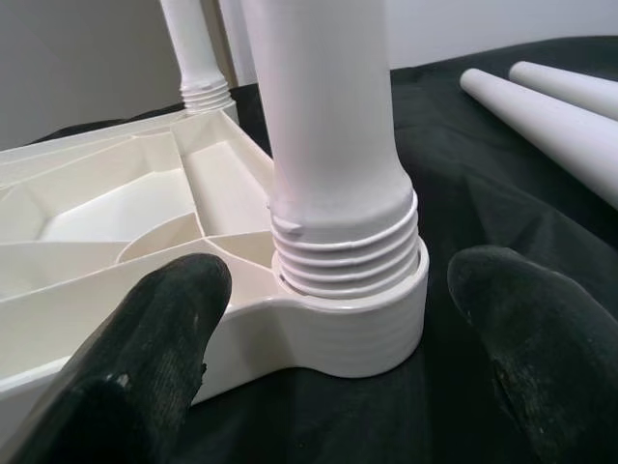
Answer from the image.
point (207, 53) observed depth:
39 cm
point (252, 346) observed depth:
13 cm
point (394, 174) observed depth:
11 cm
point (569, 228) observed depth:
16 cm
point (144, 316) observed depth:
7 cm
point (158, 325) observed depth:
7 cm
